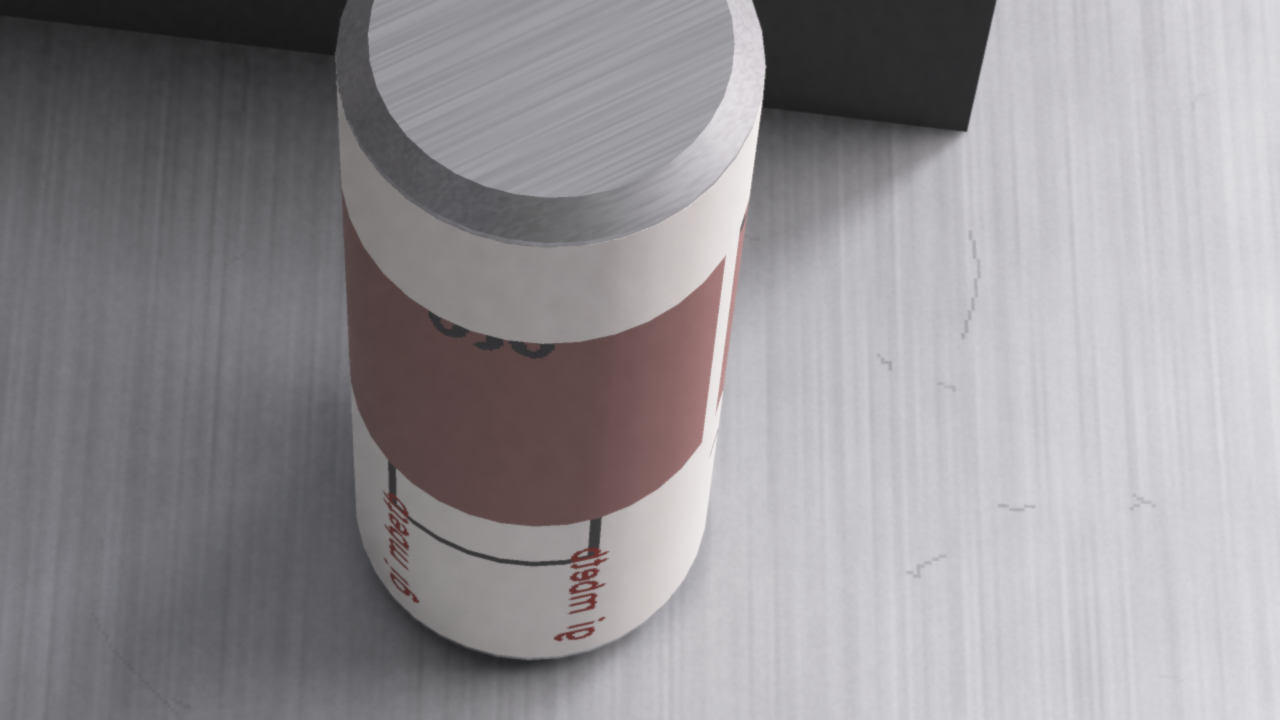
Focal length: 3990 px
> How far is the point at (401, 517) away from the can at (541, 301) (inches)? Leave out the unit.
3.2
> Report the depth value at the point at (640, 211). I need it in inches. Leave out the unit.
19.0
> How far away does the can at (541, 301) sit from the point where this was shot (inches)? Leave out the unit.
19.4
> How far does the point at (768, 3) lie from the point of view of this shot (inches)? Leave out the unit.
24.3
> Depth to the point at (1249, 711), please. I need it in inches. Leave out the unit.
23.5
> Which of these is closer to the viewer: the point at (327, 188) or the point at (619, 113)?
point at (619, 113)
